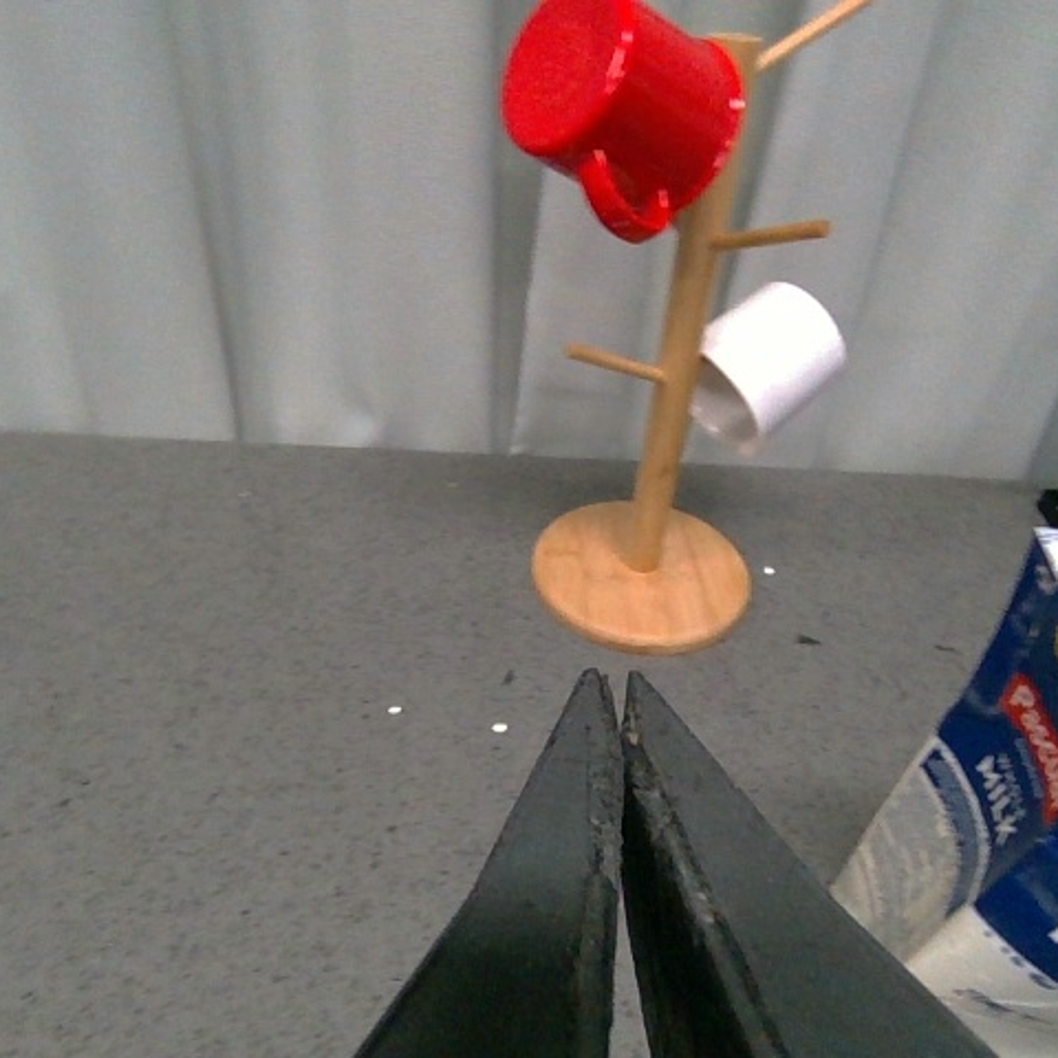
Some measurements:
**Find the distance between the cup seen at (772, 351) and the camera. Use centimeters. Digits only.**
44.5

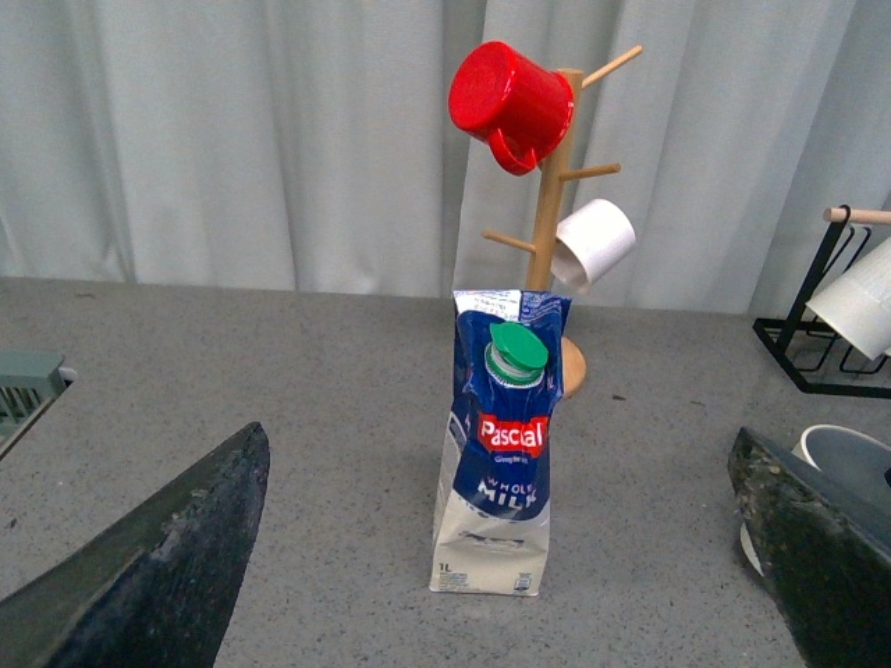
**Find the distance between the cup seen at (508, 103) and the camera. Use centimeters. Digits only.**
38.4

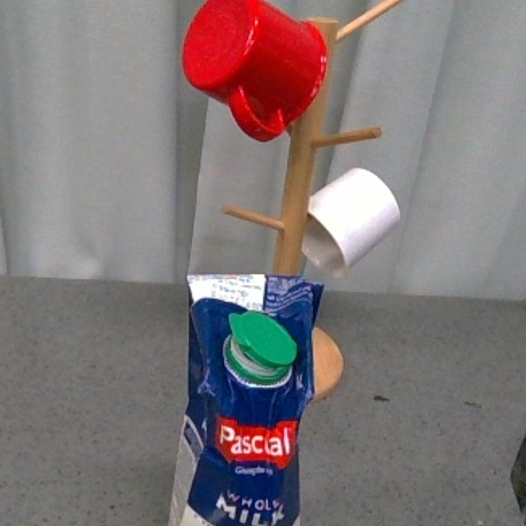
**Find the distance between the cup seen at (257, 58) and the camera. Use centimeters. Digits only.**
38.7

